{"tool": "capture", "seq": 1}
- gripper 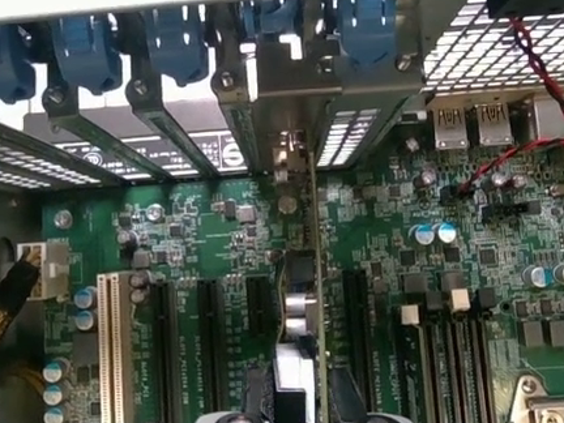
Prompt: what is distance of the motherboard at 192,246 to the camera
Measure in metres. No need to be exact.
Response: Estimated at 0.22 m.

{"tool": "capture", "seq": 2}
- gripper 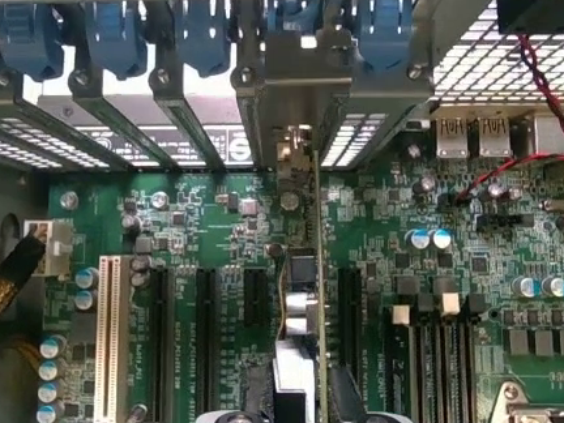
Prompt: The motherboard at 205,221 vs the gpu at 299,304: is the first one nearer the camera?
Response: No.

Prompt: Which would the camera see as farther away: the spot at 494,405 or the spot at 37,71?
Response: The spot at 494,405 lies farther out.

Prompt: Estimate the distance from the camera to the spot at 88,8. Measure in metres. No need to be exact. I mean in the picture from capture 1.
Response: That's 0.08 m.

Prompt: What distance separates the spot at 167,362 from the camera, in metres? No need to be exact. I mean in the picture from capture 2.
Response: It's roughly 0.22 m from the lens.

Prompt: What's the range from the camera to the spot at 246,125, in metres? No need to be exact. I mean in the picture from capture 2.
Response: It's roughly 0.16 m from the lens.

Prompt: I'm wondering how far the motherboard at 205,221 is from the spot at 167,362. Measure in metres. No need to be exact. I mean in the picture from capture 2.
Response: Looks like 0.06 m.

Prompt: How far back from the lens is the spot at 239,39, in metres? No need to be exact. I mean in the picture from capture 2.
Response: Somewhere near 0.12 m.

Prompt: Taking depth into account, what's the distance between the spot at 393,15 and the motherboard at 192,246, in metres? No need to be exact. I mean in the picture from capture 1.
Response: Close to 0.15 m.

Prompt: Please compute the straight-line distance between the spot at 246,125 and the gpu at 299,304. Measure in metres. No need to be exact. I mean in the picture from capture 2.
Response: They're about 0.06 m apart.

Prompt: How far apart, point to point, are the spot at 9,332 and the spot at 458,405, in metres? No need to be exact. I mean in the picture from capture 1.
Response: Close to 0.19 m.

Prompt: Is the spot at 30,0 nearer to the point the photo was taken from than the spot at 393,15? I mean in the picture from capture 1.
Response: Yes.

